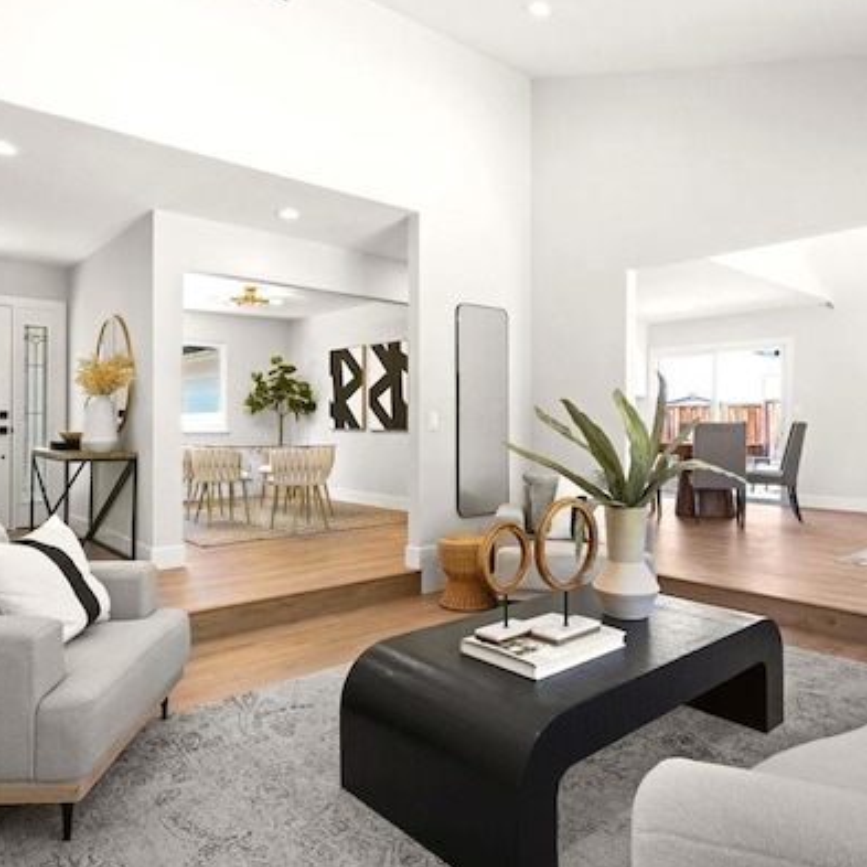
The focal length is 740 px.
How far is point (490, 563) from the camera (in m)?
2.379
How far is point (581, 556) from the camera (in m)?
2.404
